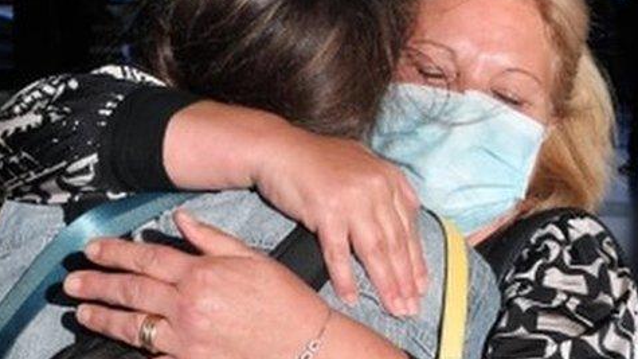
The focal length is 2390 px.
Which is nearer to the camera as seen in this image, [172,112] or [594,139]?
[172,112]

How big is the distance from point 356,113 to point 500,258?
27 centimetres

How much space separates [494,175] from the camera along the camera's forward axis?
2.57 m

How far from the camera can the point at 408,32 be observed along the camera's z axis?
260cm

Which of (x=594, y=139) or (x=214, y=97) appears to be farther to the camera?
(x=594, y=139)

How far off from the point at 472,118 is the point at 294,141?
1.21 ft

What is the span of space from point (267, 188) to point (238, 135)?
0.06 metres

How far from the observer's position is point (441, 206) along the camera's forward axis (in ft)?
8.42

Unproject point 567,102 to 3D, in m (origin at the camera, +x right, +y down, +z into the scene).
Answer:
(0.30, -0.09, 2.85)

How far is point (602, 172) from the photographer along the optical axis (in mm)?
2922

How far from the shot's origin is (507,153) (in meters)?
2.59

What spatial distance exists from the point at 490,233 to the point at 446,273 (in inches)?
16.4

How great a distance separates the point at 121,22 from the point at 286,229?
0.49 meters

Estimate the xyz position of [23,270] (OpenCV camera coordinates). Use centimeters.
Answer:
(-27, 8, 220)

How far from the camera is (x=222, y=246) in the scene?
6.88 feet

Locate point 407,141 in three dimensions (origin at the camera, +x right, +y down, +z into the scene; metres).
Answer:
(0.09, -0.04, 2.56)

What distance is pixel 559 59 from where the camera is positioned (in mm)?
2798

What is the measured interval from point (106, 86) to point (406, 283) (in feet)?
1.34

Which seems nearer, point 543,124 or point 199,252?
point 199,252

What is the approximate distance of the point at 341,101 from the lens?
234 cm

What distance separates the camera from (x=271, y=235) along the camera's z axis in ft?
7.27
